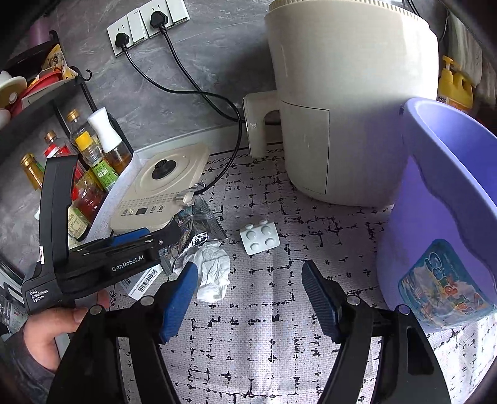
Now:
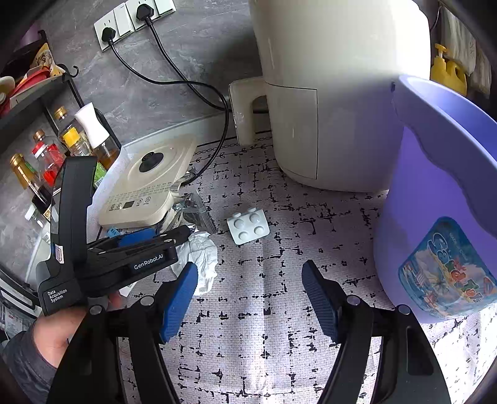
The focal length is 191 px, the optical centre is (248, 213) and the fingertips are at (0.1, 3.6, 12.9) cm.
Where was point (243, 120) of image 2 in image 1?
[255, 133]
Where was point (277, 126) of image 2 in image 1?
[289, 142]
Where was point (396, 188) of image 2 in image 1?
[399, 208]
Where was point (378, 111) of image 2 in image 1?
[386, 132]
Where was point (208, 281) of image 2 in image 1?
[222, 289]
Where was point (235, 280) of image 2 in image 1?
[246, 288]
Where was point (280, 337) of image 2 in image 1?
[287, 342]
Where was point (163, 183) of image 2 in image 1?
[176, 191]
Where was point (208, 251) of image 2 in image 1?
[221, 260]
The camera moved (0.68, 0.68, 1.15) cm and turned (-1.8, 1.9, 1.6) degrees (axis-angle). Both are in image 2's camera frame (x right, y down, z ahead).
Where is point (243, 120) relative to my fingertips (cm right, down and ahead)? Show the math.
Match in image 1: (255, 133)
Lens distortion: small
With the camera's turn undone = (255, 133) rotated by (1.8, -1.9, -1.6) degrees = (246, 126)
Disparity in y = 126 - 120 = 6 px, too small to triangulate
Depth by eye ≈ 26.5 cm
Right of the camera ≈ -0.8 cm
Down from the camera ≈ -14.1 cm
Offset = (right, down, depth) - fingertips = (-0.8, -14.1, 26.5) - (0.1, 3.6, 12.9) = (-0.9, -17.7, 13.6) cm
Between the fingers? no
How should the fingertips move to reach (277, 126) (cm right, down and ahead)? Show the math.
Match in image 1: (289, 142)
Lens distortion: small
With the camera's turn undone = (289, 142) rotated by (1.8, -1.9, -1.6) degrees = (281, 135)
Disparity in y = 135 - 126 = 9 px, too small to triangulate
Depth by eye ≈ 20.7 cm
Right of the camera ≈ 3.4 cm
Down from the camera ≈ -10.2 cm
Offset = (right, down, depth) - fingertips = (3.4, -10.2, 20.7) - (0.1, 3.6, 12.9) = (3.3, -13.8, 7.8) cm
Between the fingers? no
